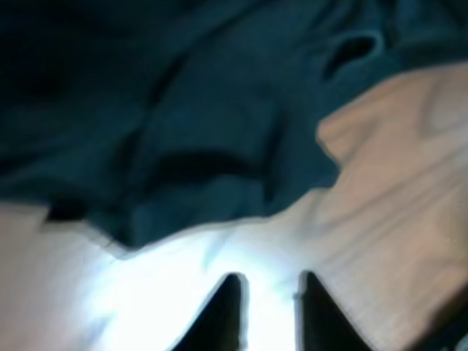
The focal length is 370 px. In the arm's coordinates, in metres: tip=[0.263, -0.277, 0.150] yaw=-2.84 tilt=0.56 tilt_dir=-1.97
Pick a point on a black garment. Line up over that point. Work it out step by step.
Black garment: pixel (122, 97)
Going straight down, the gripper lands at: (173, 204)
Offset right in the image ≈ -0.031 m
Offset up in the image ≈ 0.068 m
Image right, in the arm's axes = (cos(yaw), sin(yaw)) = (cos(-2.84), sin(-2.84)) = (-0.955, -0.297)
Image up, in the arm's axes = (-sin(yaw), cos(yaw)) = (0.297, -0.955)
Move = offset right · image right + offset up · image up = -0.031 · (-0.955, -0.297) + 0.068 · (0.297, -0.955) = (0.050, -0.056) m
Target = tip + move = (0.263, -0.277) + (0.050, -0.056) = (0.313, -0.333) m
Length of the move = √(0.050² + (-0.056)²) = 0.075 m
Lined up to begin with (within 0.02 m)? 0.075 ≥ 0.02, so no
